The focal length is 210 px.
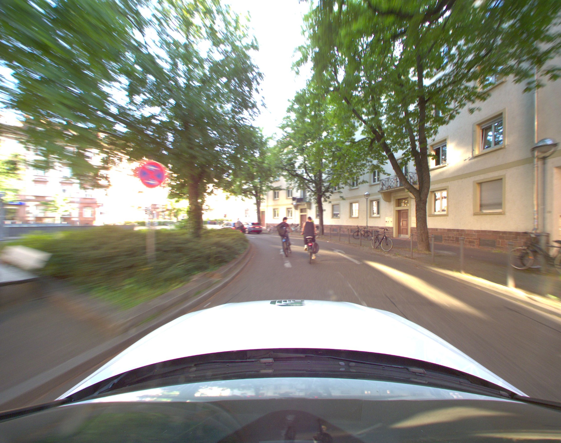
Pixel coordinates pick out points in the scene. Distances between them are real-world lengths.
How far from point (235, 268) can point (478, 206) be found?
12.6 m

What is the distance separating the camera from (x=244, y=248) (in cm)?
934

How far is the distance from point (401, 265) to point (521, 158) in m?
7.46

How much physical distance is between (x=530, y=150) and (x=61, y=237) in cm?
1395

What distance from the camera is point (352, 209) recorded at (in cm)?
2300

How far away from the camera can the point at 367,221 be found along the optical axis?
20408 millimetres

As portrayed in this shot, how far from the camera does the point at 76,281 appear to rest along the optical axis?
14.1ft

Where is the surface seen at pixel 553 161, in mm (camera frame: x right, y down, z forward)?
(10088, -2178, 7862)

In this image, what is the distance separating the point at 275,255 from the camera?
948 centimetres

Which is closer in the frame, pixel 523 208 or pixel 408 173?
pixel 523 208

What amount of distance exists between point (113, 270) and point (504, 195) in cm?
1467

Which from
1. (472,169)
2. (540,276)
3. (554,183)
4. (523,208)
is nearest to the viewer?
(540,276)

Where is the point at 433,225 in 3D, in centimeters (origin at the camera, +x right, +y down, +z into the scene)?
(969, 36, 1362)

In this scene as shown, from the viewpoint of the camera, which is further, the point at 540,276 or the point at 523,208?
the point at 523,208

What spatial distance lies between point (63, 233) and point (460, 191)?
17758 mm

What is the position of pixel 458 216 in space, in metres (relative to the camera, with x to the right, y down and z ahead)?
(9.90, -0.19, 11.91)

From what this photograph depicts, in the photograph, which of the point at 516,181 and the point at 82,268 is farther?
the point at 516,181

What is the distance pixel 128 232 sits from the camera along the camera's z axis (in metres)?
6.33

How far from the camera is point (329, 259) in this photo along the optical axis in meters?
8.48

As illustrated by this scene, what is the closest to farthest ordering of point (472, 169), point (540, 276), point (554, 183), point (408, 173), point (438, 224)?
point (540, 276)
point (554, 183)
point (472, 169)
point (438, 224)
point (408, 173)

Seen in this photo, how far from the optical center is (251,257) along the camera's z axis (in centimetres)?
912

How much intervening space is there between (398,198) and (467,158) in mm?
5929

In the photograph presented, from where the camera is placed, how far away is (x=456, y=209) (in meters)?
12.1
